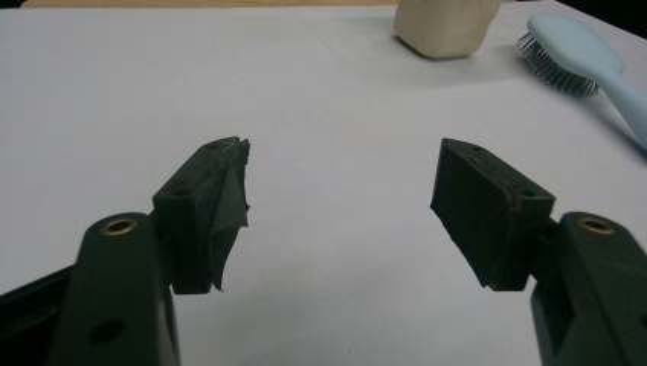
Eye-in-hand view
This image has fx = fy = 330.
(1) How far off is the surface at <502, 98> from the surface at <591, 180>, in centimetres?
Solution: 10.9 centimetres
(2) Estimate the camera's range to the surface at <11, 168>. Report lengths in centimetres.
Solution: 17.4 centimetres
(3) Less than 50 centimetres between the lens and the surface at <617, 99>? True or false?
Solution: true
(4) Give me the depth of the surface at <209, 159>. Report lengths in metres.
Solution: 0.092 metres
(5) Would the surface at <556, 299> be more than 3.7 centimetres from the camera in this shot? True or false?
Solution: true
